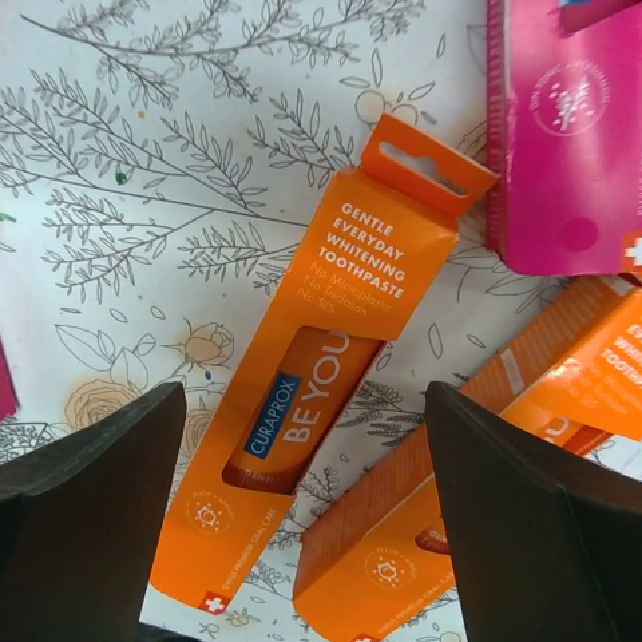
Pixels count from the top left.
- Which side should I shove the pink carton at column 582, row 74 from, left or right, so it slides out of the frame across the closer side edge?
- Left.
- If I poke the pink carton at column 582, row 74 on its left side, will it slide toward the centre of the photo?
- No.
